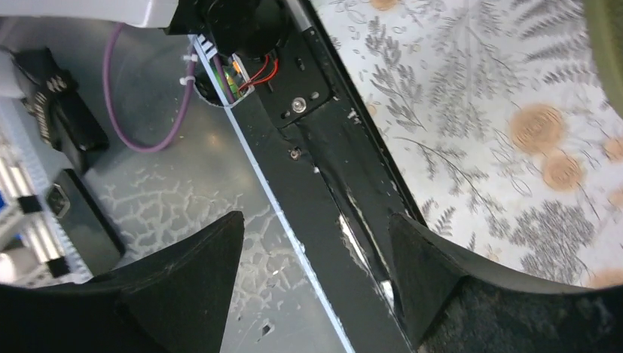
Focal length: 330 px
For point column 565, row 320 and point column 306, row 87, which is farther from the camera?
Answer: point column 306, row 87
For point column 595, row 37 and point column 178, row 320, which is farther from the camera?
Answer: point column 595, row 37
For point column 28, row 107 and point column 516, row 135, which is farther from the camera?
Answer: point column 28, row 107
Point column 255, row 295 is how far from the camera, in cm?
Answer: 38.1cm
